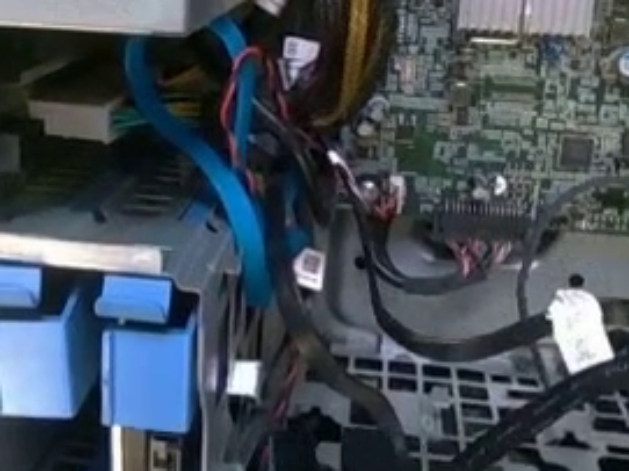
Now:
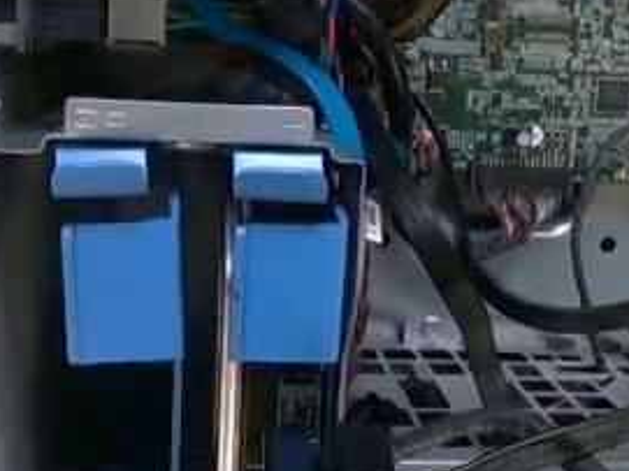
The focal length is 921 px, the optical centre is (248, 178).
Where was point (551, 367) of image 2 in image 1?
[501, 391]
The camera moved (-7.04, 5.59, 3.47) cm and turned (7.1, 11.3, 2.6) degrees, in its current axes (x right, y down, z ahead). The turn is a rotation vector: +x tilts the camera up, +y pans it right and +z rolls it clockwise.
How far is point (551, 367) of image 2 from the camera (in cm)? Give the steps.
Same point in image 1: (501, 391)
Lens distortion: small
Corrected for the turn = (501, 391) rotated by (-7.1, -11.3, -2.6) degrees = (331, 498)
Shift in x = 331 − 551 = -220 px
Pixels from centre = 331 − 248 = 83 px
Depth = (focal length × move right − pixels from centre × move ahead) ÷ shift = (921 × (-7.04) − 83 × 3.47) ÷ (-220) = (-6483.84 − 288.01) ÷ (-220) = -6771.85 ÷ (-220) = 30.8 cm
